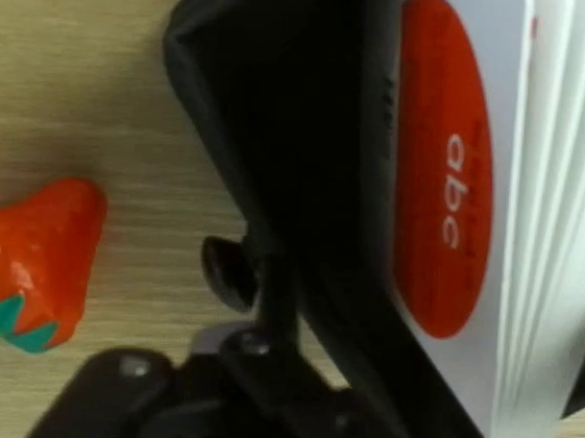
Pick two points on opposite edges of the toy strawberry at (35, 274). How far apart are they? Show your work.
Actual size: about 4.2 cm
Endpoints: (5, 206), (64, 341)
Apparent size = sqrt((64 - 5)^2 + (341 - 206)^2) = 147 px
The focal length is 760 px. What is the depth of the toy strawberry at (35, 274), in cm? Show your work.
Depth = focal length * actual size / apparent size = 760 * 4.2 / 147 = 21.7 cm
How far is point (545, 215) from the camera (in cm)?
13.9
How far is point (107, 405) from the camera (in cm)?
10.6
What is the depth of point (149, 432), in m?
0.106
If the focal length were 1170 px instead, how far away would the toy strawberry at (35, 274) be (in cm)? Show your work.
Depth = focal length * actual size / apparent size = 1170 * 4.2 / 147 = 33.4 cm
